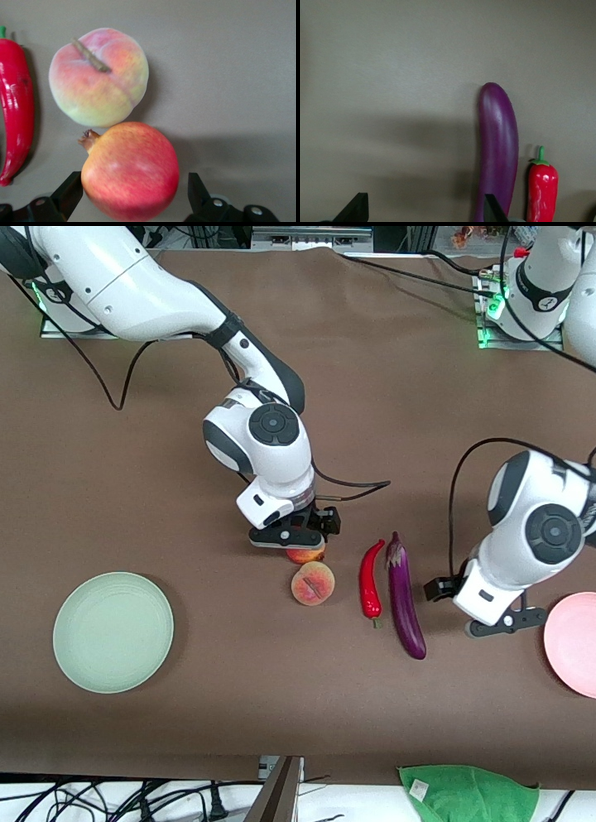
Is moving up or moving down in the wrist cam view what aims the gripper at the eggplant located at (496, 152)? up
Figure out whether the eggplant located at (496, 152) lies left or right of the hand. right
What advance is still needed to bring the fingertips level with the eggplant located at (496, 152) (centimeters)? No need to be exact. 4
